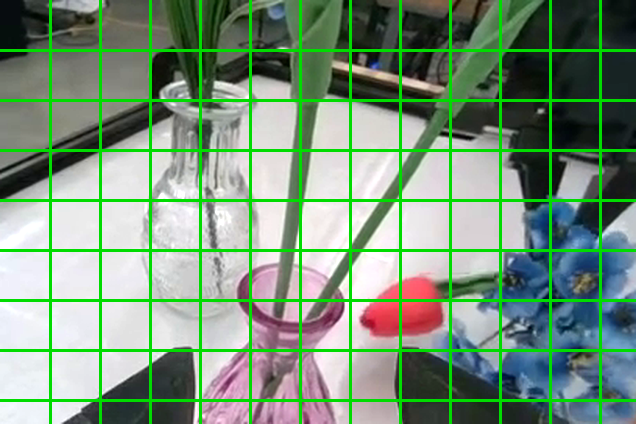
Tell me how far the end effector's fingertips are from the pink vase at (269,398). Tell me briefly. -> I'd put it at 3.4 in.
